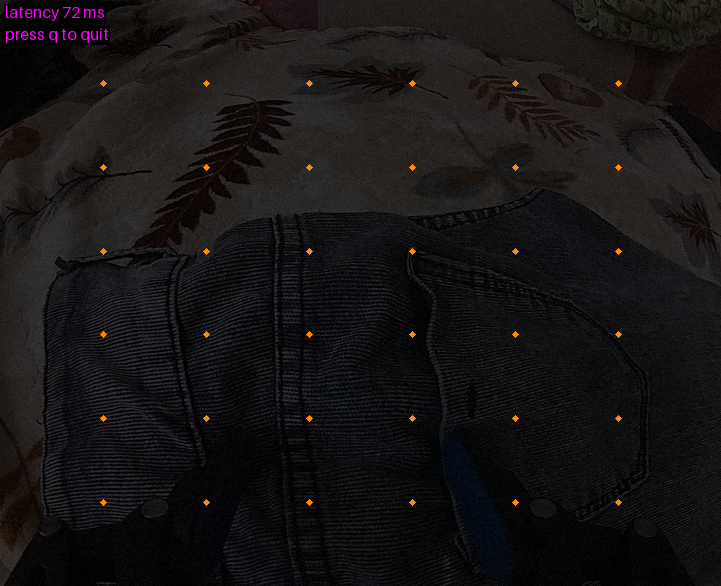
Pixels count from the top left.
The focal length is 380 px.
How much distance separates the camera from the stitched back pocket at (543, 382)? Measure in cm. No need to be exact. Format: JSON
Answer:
{"value_cm": 13}
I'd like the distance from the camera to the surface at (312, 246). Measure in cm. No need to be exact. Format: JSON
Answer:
{"value_cm": 13}
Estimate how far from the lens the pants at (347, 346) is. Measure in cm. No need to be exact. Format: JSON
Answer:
{"value_cm": 12}
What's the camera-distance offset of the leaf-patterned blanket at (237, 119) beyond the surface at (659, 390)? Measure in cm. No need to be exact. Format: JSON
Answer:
{"value_cm": 12}
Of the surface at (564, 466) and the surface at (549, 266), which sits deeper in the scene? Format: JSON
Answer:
{"value": "surface at (549, 266)"}
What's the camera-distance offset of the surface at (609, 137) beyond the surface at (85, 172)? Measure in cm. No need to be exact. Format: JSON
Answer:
{"value_cm": 16}
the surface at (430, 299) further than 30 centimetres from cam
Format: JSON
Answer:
{"value": false}
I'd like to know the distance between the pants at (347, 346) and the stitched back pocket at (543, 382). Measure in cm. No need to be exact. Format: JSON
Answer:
{"value_cm": 8}
